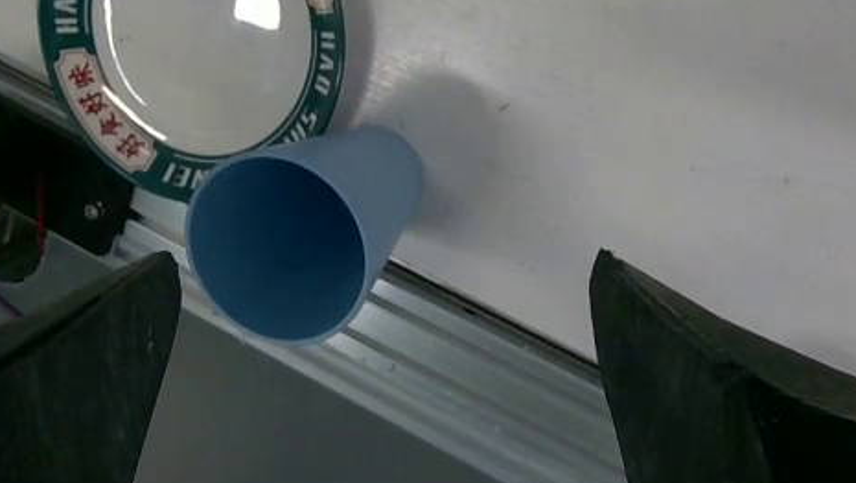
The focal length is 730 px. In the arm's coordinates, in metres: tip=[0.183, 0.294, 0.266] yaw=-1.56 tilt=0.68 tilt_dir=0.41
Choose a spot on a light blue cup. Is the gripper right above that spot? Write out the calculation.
Light blue cup: pixel (295, 223)
Where the gripper would land: (547, 102)
Error right in the picture ~ -0.120 m
Error up in the picture ~ -0.061 m
Picture right, in the arm's axes = (cos(yaw), sin(yaw)) = (cos(-1.56), sin(-1.56)) = (0.011, -1.000)
Picture up, in the arm's axes = (-sin(yaw), cos(yaw)) = (1.000, 0.011)
Move = error right * picture right + error up * picture up = -0.120 * (0.011, -1.000) + (-0.061) * (1.000, 0.011) = (-0.062, 0.119) m
Goal = tip + move = (0.183, 0.294) + (-0.062, 0.119) = (0.121, 0.413) m
Distance to move = sqrt((-0.062)**2 + 0.119**2) = 0.134 m
Lined up (within 0.02 m)? 0.134 >= 0.02, so no
